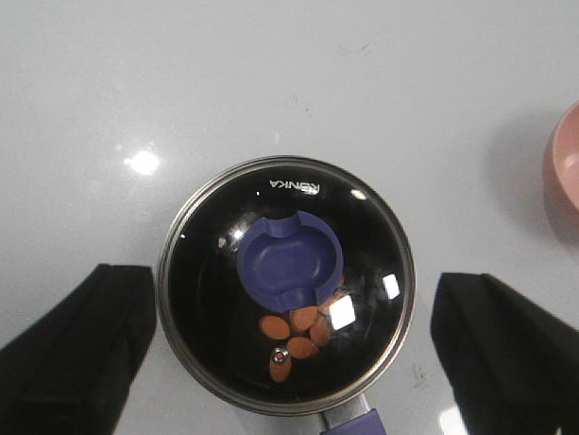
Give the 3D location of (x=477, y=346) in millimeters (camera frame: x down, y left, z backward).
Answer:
(23, -34, -86)

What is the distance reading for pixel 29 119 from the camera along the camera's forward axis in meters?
0.437

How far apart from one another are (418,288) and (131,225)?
10.00 inches

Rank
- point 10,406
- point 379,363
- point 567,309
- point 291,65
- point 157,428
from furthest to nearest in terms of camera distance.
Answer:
1. point 291,65
2. point 567,309
3. point 157,428
4. point 379,363
5. point 10,406

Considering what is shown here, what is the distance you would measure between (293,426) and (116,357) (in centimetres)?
31.6

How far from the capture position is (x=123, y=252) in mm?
402

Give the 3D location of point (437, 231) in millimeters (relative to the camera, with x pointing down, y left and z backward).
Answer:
(12, -131, -411)

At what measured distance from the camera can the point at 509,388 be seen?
0.251 feet

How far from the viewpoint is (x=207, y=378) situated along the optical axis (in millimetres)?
294

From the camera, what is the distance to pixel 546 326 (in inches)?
3.31

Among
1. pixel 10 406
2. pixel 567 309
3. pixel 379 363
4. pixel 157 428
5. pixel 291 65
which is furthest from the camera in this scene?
pixel 291 65

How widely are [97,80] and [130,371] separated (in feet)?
1.385

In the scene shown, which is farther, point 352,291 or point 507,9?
point 507,9

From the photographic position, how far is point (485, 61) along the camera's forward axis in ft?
1.506

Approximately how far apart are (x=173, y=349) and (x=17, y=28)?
1.242ft

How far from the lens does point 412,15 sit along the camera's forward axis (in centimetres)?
47.4

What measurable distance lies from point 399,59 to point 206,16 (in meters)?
0.202

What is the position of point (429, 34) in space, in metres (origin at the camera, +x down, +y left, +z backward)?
(-0.187, -0.143, -0.468)

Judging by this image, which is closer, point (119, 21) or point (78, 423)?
point (78, 423)

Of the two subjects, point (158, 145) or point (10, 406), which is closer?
point (10, 406)

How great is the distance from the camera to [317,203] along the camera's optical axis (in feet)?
1.072

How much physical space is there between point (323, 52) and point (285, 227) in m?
0.259

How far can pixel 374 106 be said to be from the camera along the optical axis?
0.446m
